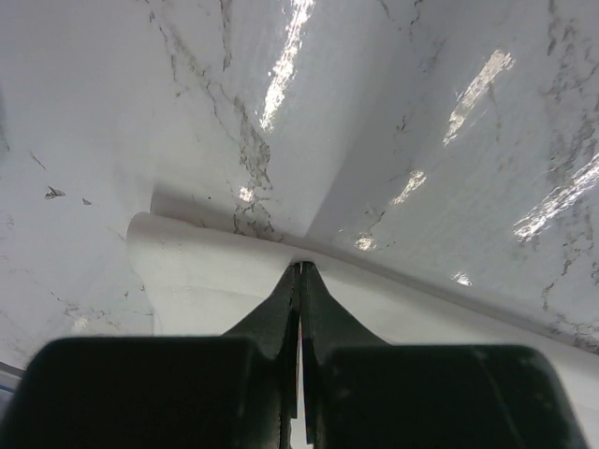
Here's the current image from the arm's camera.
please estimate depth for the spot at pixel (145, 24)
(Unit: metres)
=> I'd estimate 0.101 m.
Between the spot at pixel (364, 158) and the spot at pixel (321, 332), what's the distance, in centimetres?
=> About 5.9 cm apart.
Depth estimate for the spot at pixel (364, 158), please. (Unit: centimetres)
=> The spot at pixel (364, 158) sits about 11.5 cm away.
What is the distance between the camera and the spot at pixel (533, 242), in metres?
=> Depth: 0.123 m.
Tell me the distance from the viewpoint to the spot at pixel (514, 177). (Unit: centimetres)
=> About 10.8 cm.
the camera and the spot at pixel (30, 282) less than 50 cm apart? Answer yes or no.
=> Yes.
